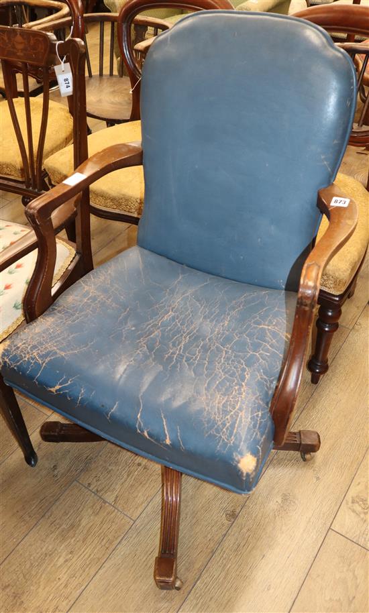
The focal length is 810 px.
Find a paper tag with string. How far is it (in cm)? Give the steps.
Position in the image: (64, 76)
Endpoints: (58, 41), (67, 95)
Span in pixels = √((67 - 58)² + (95 - 41)²) = 55 px
Physical span ≈ 10.2 cm
Depth = focal length · physical span / span in pixels = 810 · 10.2 / 55 = 150.2 cm
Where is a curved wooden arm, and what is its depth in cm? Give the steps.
Position in the image: (308, 304)
Endpoints: (274, 442), (341, 191)
Span in pixels = √((341 - 274)² + (442 - 191)²) = 260 px
Physical span ≈ 39.5 cm
Depth = focal length · physical span / span in pixels = 810 · 39.5 / 260 = 123.1 cm
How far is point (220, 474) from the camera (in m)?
1.23
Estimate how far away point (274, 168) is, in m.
1.41
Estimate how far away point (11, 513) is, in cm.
154.3
